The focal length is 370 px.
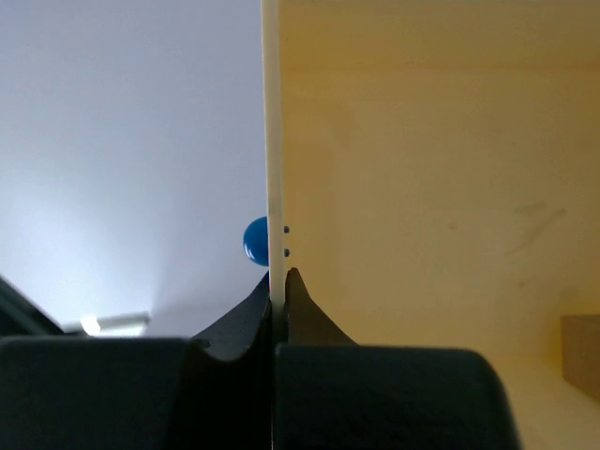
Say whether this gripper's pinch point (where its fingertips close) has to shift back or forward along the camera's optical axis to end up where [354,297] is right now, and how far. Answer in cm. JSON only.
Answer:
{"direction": "forward", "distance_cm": 4.1}

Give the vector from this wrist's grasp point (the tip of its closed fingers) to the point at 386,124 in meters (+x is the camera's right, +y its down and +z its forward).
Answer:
(0.049, -0.069, 0.032)

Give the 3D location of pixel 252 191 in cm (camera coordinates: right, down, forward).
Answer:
(-8.0, -6.2, 63.8)

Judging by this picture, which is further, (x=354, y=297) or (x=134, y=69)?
(x=134, y=69)

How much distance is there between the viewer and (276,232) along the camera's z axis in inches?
3.94

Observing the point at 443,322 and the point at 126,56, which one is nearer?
the point at 443,322

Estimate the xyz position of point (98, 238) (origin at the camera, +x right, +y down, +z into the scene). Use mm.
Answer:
(-346, 20, 632)

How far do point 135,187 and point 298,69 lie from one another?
510mm

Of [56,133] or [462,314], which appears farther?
[56,133]

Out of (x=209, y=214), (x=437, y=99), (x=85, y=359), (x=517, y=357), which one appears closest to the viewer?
(x=85, y=359)

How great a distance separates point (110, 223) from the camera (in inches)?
24.56

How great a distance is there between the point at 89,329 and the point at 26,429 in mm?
800

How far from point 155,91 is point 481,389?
611 millimetres

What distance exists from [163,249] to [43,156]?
235 mm

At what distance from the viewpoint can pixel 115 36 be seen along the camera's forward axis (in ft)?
1.662

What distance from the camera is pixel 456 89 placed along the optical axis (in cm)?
18.2

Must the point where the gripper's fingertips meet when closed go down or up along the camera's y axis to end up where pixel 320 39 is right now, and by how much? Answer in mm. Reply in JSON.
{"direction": "up", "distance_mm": 95}

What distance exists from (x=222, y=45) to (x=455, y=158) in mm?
461

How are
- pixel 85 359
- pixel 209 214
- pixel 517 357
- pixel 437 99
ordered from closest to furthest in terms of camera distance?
pixel 85 359 → pixel 437 99 → pixel 517 357 → pixel 209 214

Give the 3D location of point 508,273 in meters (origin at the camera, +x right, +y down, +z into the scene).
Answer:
(0.113, 0.025, 0.196)

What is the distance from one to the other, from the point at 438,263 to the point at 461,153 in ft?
0.191

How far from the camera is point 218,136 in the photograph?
59.1cm

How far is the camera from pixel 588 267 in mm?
200

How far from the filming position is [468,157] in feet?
0.612

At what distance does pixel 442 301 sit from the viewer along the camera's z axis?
19.5 cm

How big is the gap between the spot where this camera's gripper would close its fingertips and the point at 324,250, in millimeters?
42

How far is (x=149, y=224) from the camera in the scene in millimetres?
636
